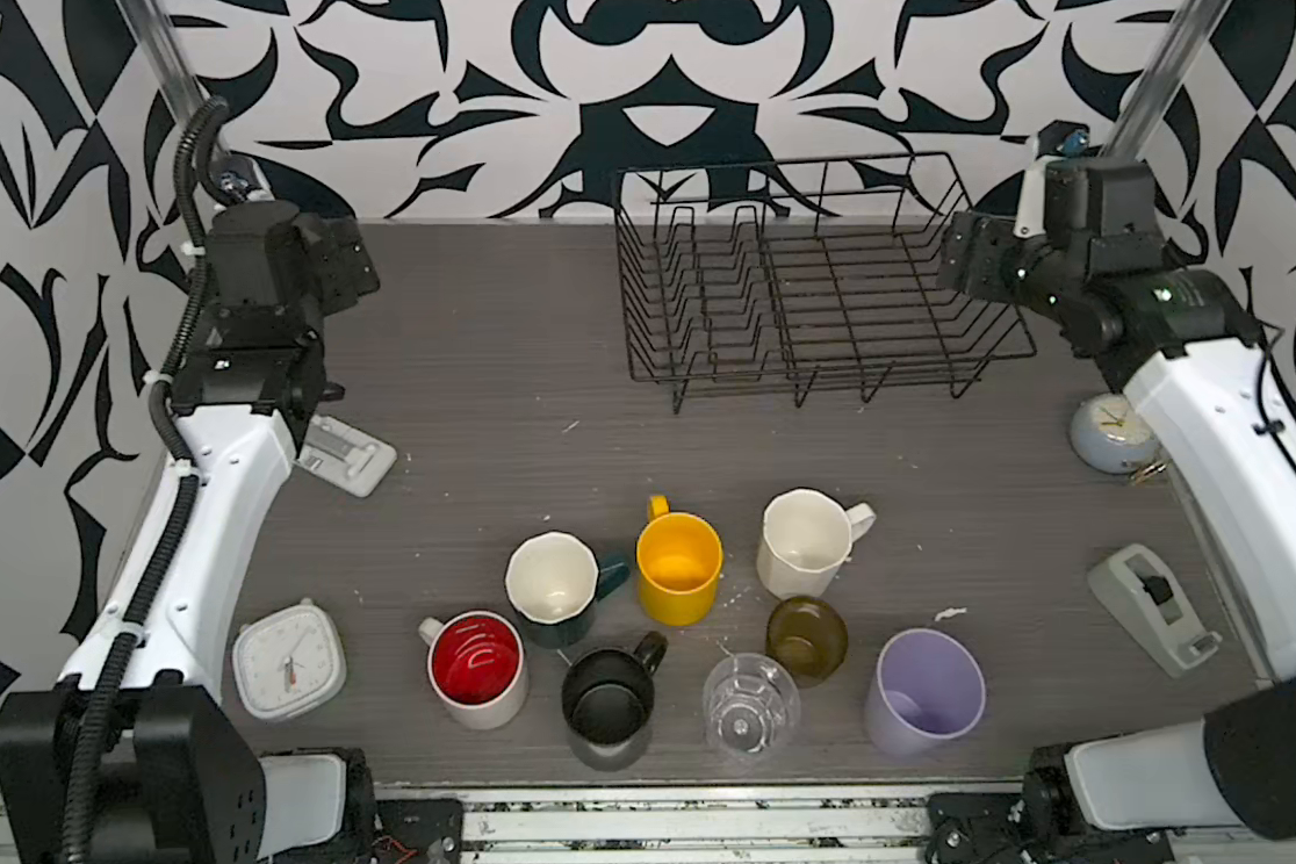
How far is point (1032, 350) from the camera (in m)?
0.958
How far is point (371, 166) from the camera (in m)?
1.202
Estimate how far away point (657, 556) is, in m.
0.899
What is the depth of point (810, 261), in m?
1.174
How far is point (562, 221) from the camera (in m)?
1.279
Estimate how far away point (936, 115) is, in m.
1.162
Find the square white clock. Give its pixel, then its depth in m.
(308, 666), 0.825 m
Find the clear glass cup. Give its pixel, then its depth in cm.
(753, 702), 83.0 cm
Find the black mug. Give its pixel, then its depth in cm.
(609, 696), 82.7 cm
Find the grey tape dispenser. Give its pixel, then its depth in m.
(1134, 581), 0.864 m
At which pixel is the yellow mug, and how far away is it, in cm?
(678, 560), 90.2 cm
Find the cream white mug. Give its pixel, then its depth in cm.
(806, 535), 88.8 cm
